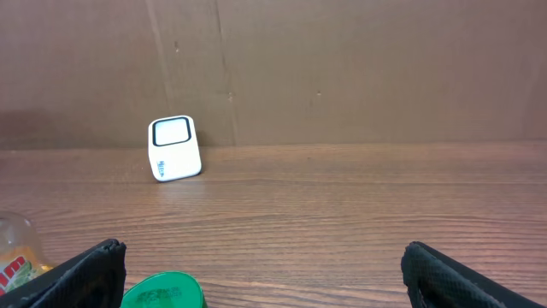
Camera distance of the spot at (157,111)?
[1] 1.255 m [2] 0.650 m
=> 2
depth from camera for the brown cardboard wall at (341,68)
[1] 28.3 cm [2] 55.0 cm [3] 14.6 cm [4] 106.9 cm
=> 2
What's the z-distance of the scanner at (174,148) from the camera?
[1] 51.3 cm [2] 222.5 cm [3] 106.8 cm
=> 1
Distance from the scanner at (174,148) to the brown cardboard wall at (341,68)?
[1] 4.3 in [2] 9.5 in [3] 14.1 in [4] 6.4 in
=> 3
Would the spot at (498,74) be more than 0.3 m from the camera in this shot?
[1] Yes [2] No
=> 1
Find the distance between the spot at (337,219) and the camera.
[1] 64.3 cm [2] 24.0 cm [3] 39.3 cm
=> 3
